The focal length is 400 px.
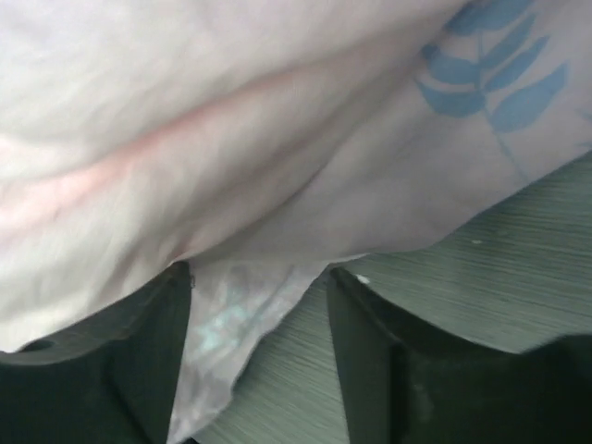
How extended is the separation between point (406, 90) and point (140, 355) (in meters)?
0.15

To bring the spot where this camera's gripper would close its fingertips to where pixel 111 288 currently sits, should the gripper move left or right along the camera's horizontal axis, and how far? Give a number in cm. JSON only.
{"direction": "left", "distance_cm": 5.8}

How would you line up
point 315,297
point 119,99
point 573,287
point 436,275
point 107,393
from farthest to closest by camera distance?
point 315,297 > point 436,275 > point 573,287 > point 119,99 > point 107,393

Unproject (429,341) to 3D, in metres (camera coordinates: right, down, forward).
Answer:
(0.026, 0.023, 0.080)

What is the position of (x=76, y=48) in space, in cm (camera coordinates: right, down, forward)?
(-7.8, -6.2, 13.7)

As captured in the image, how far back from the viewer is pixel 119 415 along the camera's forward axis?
74 millimetres

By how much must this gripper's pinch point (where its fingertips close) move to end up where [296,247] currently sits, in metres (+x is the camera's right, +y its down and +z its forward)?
(0.015, -0.007, 0.060)

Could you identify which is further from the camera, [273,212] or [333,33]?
[273,212]

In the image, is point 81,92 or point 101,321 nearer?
point 101,321

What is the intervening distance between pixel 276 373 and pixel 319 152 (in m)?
0.18

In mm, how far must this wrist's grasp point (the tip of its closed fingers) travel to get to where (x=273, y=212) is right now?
46

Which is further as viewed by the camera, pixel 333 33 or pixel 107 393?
pixel 333 33

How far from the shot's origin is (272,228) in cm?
19.6

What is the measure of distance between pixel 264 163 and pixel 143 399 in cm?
9.7

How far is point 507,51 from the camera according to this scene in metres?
0.17

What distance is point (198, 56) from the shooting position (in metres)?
0.14

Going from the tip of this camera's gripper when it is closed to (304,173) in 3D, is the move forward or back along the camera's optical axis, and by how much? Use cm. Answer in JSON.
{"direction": "forward", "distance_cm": 3.1}

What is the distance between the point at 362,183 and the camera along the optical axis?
194 mm

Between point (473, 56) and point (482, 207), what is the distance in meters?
0.07

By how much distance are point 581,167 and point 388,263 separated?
0.320ft

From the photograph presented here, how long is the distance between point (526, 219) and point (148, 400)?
6.78 inches

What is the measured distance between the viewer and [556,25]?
6.54 inches

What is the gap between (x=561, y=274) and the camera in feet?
0.59

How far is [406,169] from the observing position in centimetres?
19.5

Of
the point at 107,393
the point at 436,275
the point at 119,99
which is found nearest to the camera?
the point at 107,393

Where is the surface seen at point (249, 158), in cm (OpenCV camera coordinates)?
(-1.8, -2.4, 15.0)

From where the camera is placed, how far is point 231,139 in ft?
0.47
